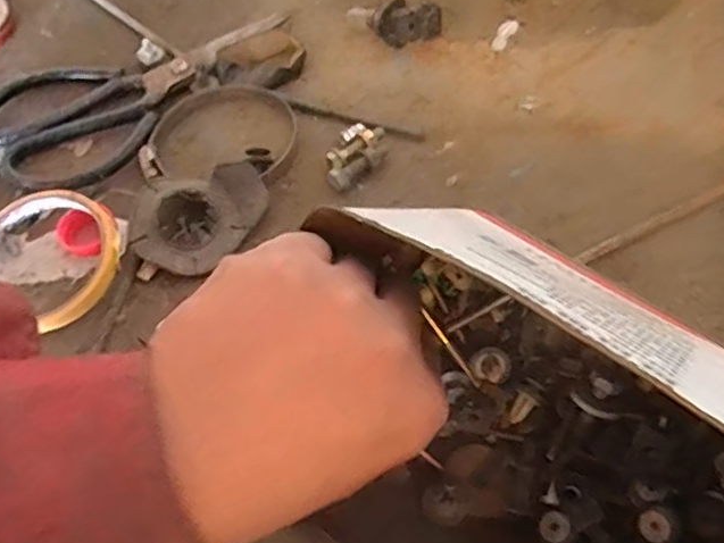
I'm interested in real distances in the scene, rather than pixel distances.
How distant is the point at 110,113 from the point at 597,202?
1.049 ft

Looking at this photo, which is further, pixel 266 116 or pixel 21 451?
pixel 266 116

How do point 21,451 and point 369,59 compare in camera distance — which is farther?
point 369,59

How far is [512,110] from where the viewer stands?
17.76 inches

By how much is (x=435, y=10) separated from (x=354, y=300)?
346 millimetres

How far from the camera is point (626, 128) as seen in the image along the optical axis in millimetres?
433

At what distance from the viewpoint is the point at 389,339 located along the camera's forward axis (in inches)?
7.82

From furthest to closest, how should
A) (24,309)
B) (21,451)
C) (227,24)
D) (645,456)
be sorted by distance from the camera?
(227,24) > (645,456) > (24,309) > (21,451)

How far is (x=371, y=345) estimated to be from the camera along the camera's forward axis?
7.70 inches

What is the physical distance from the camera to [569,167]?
0.42 meters

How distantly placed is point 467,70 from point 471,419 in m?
0.28

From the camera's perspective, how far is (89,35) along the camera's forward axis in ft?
1.78

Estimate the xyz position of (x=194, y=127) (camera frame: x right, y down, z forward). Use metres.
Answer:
(-0.109, -0.094, 0.470)

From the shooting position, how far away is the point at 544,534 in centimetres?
27.0

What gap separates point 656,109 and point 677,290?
14.0cm

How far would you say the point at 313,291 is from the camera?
19.1 centimetres

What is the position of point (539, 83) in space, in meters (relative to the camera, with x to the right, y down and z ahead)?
(0.122, -0.127, 0.464)

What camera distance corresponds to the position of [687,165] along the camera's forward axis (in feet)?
1.35

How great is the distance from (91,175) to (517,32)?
0.31 meters

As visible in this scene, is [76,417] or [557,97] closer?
[76,417]

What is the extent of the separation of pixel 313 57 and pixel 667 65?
0.809 feet

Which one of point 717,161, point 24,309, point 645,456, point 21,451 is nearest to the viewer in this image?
point 21,451

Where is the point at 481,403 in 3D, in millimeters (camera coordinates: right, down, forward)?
(51, 56, 283)
